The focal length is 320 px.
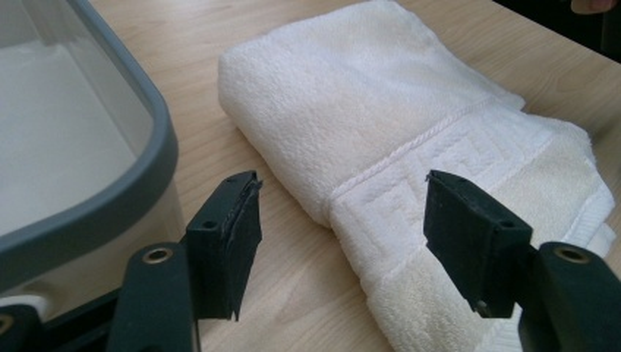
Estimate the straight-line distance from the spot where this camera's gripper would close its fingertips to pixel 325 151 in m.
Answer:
0.046

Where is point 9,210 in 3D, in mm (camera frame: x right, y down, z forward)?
(-161, 18, 168)

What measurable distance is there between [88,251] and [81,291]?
0.088 feet

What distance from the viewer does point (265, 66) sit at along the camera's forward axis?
0.183 m

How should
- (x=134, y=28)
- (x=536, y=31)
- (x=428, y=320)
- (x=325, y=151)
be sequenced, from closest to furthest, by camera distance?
(x=428, y=320)
(x=325, y=151)
(x=134, y=28)
(x=536, y=31)

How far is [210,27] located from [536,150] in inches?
11.31

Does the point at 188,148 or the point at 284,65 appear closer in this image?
the point at 284,65

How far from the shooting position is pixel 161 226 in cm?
11.6

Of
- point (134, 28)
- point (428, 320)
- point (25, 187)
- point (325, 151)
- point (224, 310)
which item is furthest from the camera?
point (134, 28)

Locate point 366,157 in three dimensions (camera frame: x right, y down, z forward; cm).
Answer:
(2.8, -0.9, 15.7)

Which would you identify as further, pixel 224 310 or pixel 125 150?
pixel 125 150

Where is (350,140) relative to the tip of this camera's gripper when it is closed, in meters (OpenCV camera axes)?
(0.010, -0.026, 0.046)

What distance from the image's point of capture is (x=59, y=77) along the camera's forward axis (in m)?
0.232

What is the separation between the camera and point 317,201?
15.3 cm

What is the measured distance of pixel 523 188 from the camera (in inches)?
6.83

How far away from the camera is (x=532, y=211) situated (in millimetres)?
167

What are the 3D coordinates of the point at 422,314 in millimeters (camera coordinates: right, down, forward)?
(47, 58, 133)

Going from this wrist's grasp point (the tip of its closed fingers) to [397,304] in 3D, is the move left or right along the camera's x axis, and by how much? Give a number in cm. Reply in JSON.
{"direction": "right", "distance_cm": 2.7}

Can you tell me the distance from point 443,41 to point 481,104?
17.5cm

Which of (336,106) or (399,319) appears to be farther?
(336,106)

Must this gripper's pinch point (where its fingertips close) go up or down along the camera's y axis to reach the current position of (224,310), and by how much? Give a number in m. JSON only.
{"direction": "down", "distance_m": 0.024}

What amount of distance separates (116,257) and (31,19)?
0.814ft

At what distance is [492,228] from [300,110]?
0.115 meters

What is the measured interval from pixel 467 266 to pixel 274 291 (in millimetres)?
105

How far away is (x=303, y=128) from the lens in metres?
0.163

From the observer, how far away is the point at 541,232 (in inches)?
6.41

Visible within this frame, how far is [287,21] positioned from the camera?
325mm
